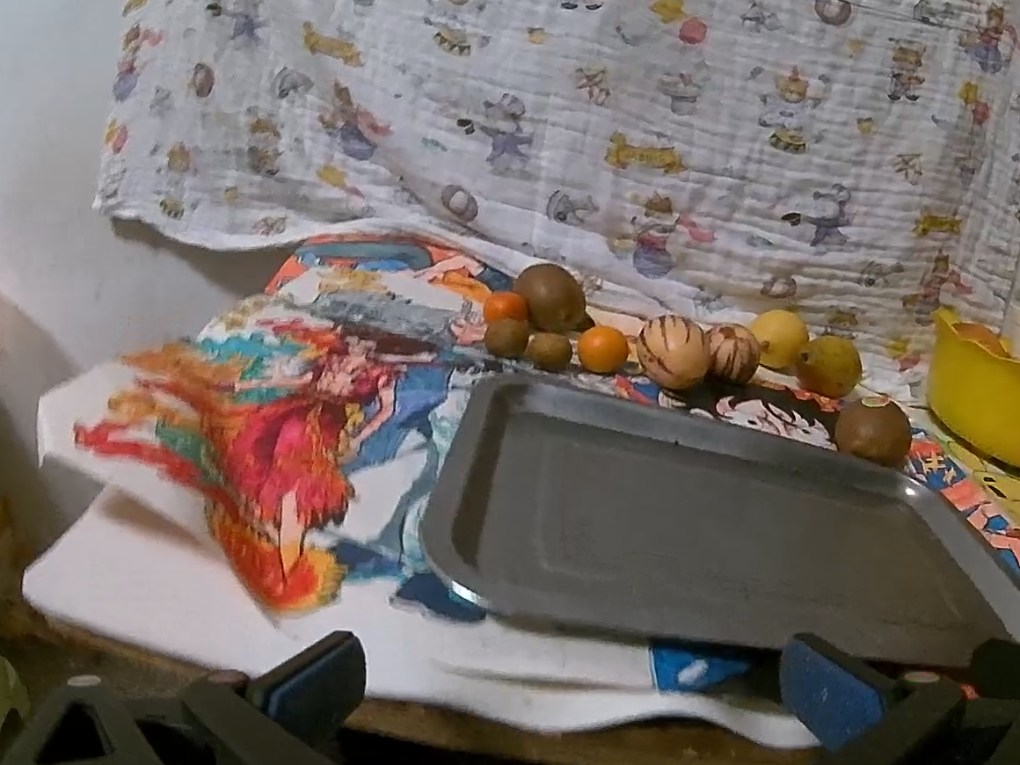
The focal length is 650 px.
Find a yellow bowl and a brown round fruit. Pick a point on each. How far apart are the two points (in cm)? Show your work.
Yellow bowl: pixel (1008, 407), depth ≈ 48.5 cm
Brown round fruit: pixel (555, 297), depth ≈ 48.8 cm
Gap in the image plane ≈ 40.7 cm
Depth gap = 48.8 - 48.5 = 0.3 cm
Total distance = √(gap in the image plane² + depth gap²) = √(40.7² + 0.3²) = 40.7 cm
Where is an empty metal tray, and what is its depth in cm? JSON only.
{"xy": [709, 539], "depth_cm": 29.9}
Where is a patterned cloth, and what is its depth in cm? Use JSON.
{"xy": [612, 64], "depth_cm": 48.3}
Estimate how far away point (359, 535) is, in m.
0.245
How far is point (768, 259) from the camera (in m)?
0.577
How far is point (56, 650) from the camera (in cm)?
78.2
